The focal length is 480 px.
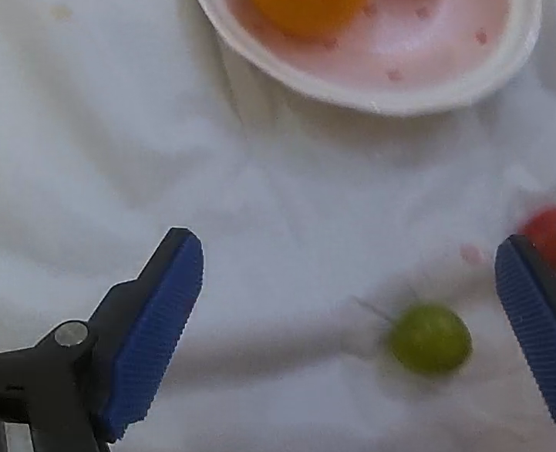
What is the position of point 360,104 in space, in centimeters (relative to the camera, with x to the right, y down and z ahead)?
(3.4, -5.0, 19.2)

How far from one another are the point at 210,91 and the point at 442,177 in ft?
0.38

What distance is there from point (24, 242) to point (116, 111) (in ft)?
0.23

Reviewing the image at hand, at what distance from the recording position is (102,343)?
3.20 inches

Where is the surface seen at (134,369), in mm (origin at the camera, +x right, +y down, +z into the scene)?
(-27, 27, 83)

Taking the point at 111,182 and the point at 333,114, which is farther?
the point at 333,114

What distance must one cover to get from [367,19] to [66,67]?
0.513 ft

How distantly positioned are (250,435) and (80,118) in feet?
0.49

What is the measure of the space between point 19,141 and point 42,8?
6.6cm

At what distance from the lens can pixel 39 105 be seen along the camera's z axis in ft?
0.63

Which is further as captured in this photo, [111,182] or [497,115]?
[497,115]

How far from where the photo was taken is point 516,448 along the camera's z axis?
18.3cm

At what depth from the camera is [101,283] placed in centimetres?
18.9

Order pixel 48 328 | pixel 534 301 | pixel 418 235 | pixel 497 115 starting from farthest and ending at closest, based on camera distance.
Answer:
pixel 497 115 > pixel 418 235 > pixel 48 328 > pixel 534 301

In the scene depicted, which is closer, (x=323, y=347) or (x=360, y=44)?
(x=323, y=347)

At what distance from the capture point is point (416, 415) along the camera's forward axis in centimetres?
18.5

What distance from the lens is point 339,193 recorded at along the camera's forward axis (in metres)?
0.21

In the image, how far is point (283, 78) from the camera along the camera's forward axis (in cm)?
19.2

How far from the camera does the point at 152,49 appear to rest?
20.6cm

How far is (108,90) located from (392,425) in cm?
18.8

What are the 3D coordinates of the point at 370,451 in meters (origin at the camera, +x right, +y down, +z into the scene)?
(0.034, 0.096, 0.181)

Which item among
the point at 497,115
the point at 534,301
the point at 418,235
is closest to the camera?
the point at 534,301

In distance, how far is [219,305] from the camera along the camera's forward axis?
19.2cm
